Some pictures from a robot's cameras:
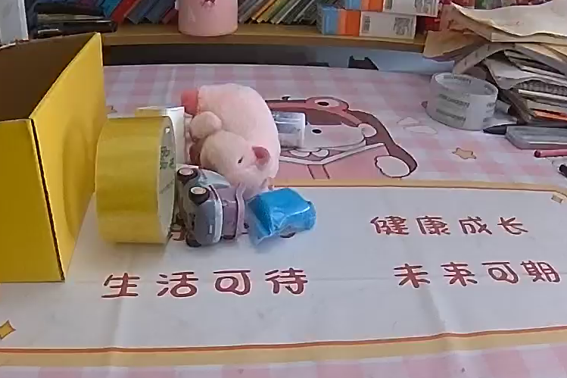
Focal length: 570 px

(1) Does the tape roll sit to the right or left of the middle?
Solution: Left
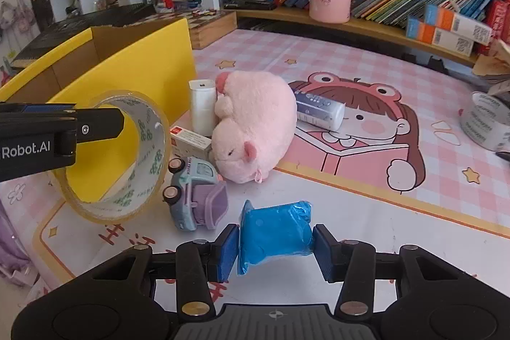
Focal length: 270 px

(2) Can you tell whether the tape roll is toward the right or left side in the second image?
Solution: Right
